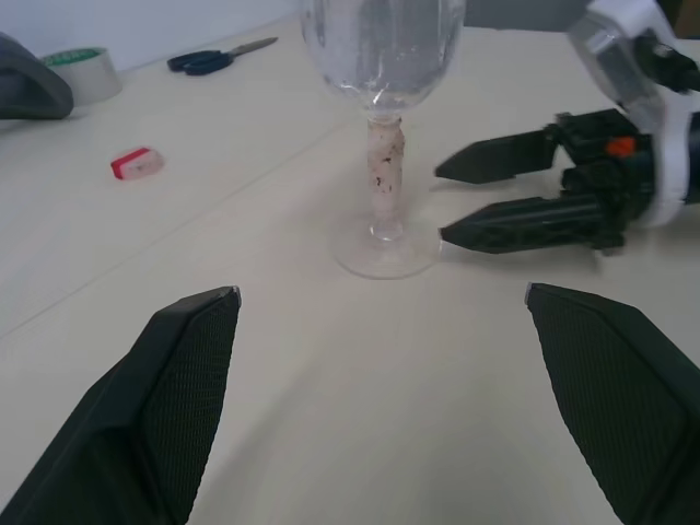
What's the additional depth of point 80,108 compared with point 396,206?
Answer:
Point 80,108 sits 25.2 centimetres further back.
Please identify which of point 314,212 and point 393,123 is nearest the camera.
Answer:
Should be point 393,123.
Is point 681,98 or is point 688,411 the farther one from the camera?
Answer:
I'd go with point 681,98.
